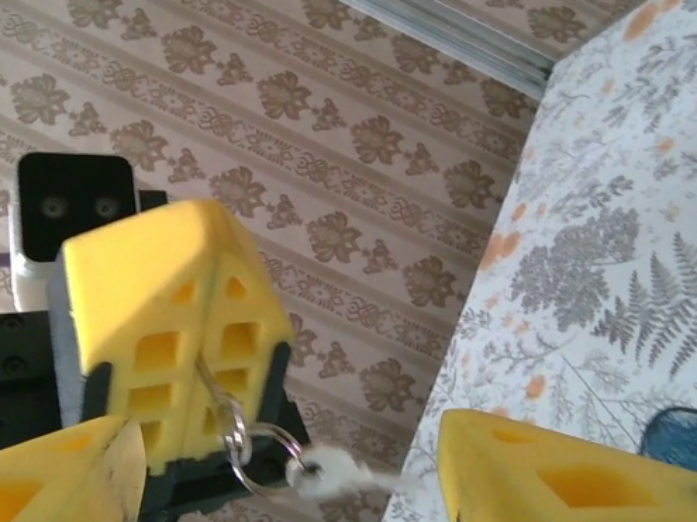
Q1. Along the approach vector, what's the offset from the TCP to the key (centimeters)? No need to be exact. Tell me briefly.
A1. Looks like 5 centimeters.

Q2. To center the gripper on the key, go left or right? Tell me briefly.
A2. Right.

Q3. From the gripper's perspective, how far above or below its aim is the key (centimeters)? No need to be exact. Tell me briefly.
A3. Target offset 7 centimeters down.

